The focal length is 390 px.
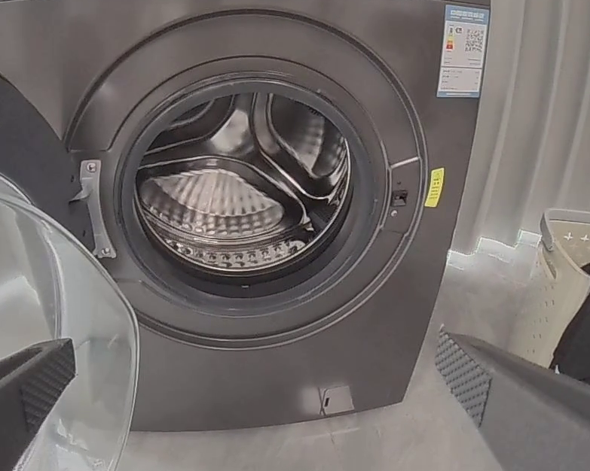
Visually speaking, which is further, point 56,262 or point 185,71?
point 185,71

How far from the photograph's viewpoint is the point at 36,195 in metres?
0.30

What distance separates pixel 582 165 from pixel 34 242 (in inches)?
63.02

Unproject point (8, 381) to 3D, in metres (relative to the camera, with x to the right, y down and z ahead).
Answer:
(-0.060, 0.035, 0.072)

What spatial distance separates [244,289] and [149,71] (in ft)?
1.09

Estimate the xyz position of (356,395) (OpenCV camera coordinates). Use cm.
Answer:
(11.3, 29.2, 70.9)

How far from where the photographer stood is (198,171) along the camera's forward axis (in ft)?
2.44

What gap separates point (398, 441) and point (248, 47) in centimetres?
71.6

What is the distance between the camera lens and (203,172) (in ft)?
2.45

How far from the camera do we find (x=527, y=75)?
0.99 m

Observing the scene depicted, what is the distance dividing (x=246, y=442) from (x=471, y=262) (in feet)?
2.87

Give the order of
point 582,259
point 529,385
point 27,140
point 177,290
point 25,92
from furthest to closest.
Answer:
point 582,259, point 177,290, point 25,92, point 27,140, point 529,385

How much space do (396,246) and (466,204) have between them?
2.344 ft

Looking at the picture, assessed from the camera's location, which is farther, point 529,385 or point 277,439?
point 277,439

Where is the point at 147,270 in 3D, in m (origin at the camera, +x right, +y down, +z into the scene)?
(-0.190, 0.050, 0.493)

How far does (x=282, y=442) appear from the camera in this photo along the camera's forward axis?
698mm

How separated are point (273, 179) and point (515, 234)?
0.91 metres

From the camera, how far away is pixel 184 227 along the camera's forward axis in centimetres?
68.9

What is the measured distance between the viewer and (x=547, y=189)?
4.049 ft

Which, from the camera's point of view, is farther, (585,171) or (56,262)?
(585,171)

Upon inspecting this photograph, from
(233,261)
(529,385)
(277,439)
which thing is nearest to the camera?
(529,385)

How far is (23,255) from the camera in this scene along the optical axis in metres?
0.26

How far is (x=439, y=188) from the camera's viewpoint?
511 millimetres
